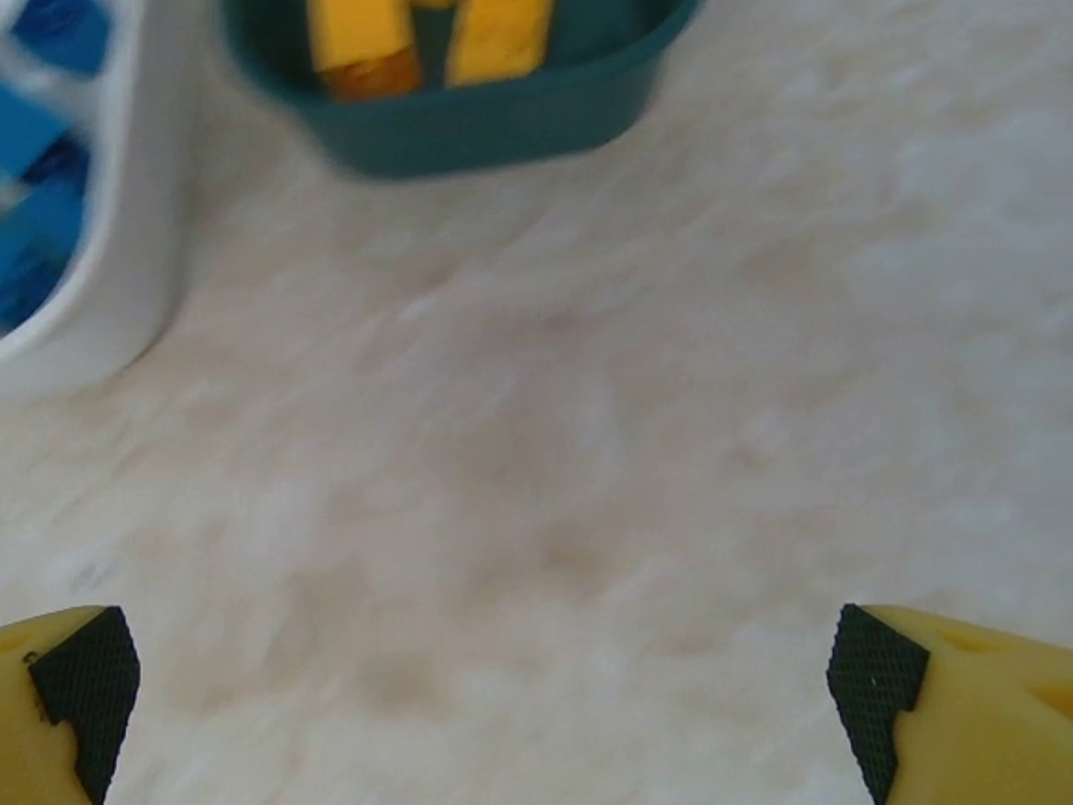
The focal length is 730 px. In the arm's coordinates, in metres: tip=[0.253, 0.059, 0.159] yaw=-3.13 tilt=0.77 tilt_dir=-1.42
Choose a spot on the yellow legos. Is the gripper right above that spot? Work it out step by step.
Yellow legos: pixel (444, 0)
Spot straight below the gripper: (543, 618)
Gap right in the image: about -0.034 m
Gap up in the image: about 0.244 m
Image right, in the arm's axes = (cos(yaw), sin(yaw)) = (cos(-3.13), sin(-3.13)) = (-1.000, -0.012)
Image up, in the arm's axes = (-sin(yaw), cos(yaw)) = (0.012, -1.000)
Move = gap right * image right + gap up * image up = -0.034 * (-1.000, -0.012) + 0.244 * (0.012, -1.000) = (0.037, -0.244) m
Target = tip + move = (0.253, 0.059) + (0.037, -0.244) = (0.290, -0.185) m
Length of the move = sqrt(0.037^2 + (-0.244)^2) = 0.247 m
Lined up (within 0.02 m)? 0.247 >= 0.02, so no
